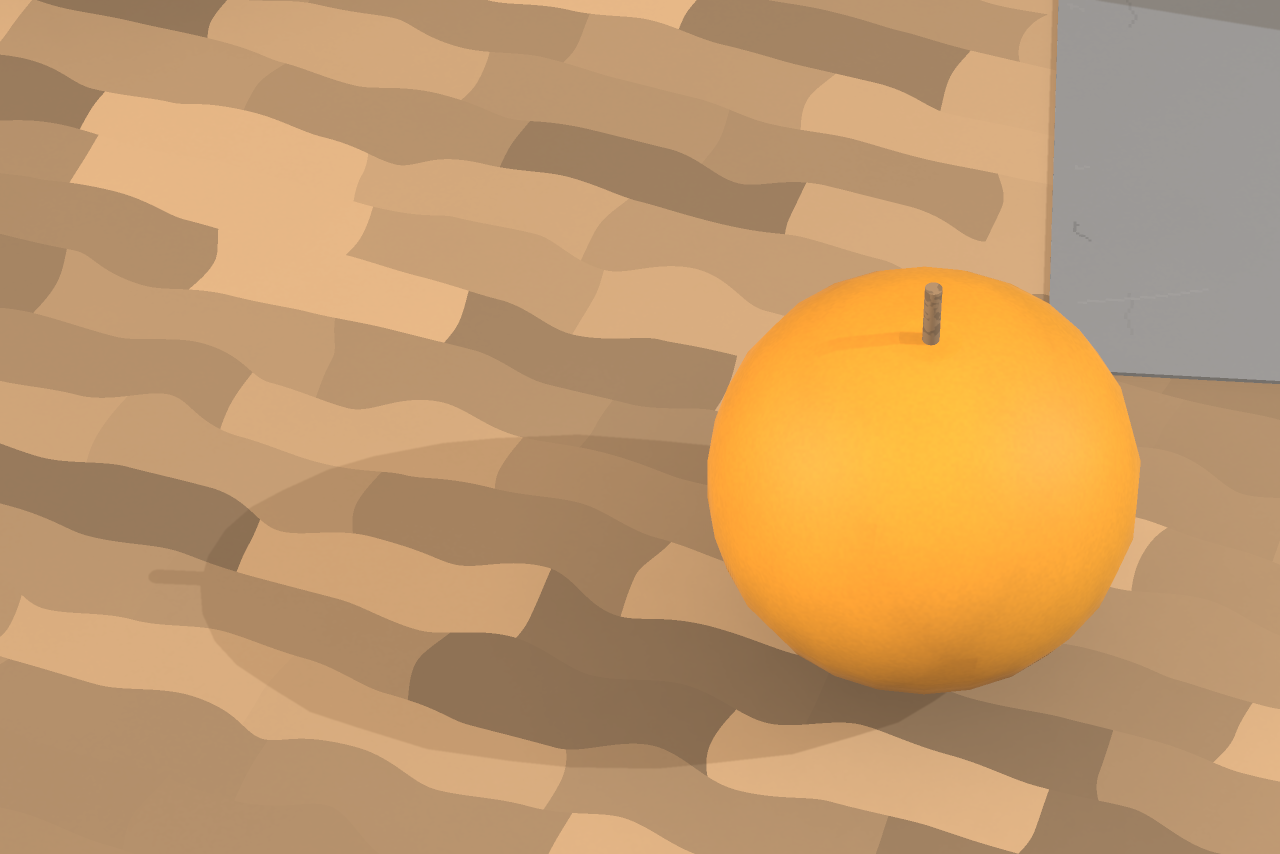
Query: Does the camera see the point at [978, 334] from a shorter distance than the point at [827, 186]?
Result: yes
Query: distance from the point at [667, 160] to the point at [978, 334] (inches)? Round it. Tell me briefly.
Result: Looks like 5 in.
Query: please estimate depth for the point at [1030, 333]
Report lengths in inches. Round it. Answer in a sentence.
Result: I'd say 27 in.
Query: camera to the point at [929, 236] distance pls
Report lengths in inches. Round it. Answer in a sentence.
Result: Its depth is about 30 in.
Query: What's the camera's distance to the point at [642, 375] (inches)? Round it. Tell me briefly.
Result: Somewhere near 30 in.
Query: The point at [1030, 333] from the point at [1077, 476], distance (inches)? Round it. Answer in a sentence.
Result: I'd say 1 in.
